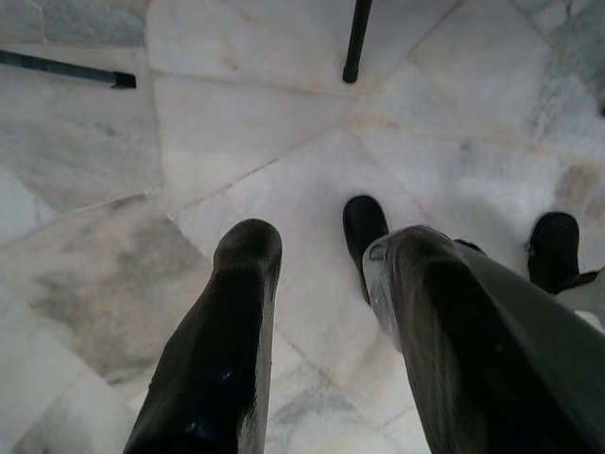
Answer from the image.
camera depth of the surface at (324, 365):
67 cm
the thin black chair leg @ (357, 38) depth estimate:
53 cm
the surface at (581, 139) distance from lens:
62 cm
